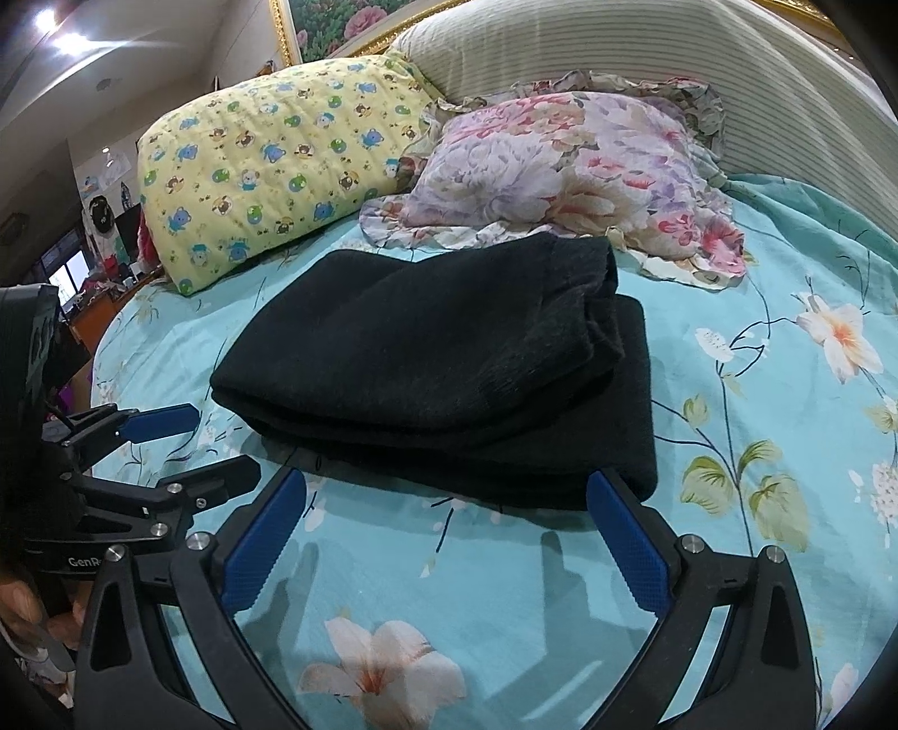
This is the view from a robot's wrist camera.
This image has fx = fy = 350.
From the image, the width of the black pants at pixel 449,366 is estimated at 0.124 meters.
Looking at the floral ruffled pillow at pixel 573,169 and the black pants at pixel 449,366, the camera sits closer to the black pants.
